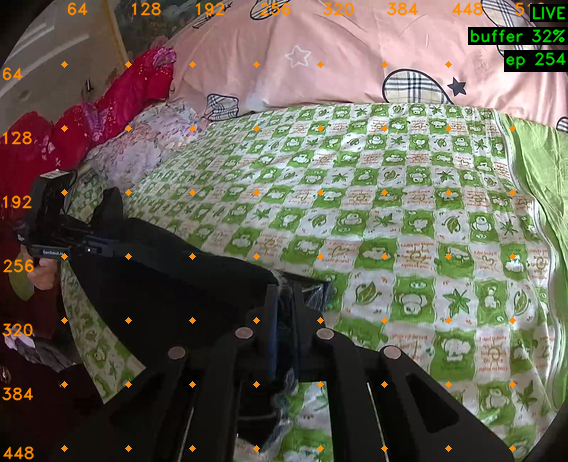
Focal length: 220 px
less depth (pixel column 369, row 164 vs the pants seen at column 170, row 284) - the pants seen at column 170, row 284
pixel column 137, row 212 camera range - 45.1 centimetres
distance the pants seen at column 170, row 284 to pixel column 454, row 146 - 46.6 centimetres
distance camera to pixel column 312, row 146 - 38.5 centimetres
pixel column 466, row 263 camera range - 14.9 centimetres
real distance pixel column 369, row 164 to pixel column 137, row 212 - 51.5 centimetres
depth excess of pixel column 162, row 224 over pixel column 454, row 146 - 11.3 centimetres
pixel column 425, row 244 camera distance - 18.4 centimetres
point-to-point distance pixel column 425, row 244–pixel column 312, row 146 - 28.0 centimetres
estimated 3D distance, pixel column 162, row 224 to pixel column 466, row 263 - 46.1 centimetres
